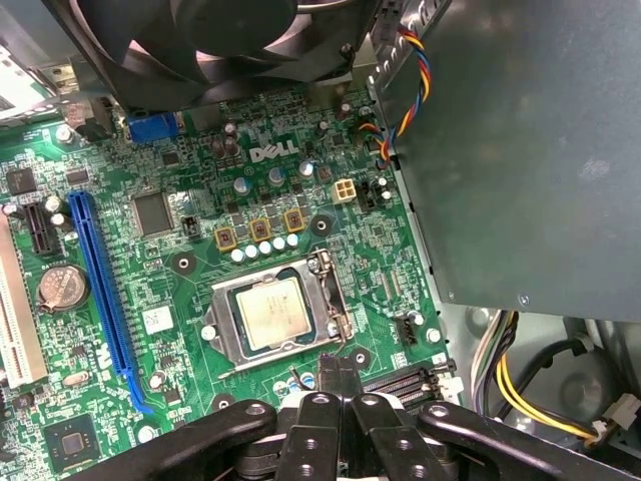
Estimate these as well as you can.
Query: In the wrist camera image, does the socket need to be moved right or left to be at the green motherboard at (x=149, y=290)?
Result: Left.
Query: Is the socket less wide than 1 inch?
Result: No.
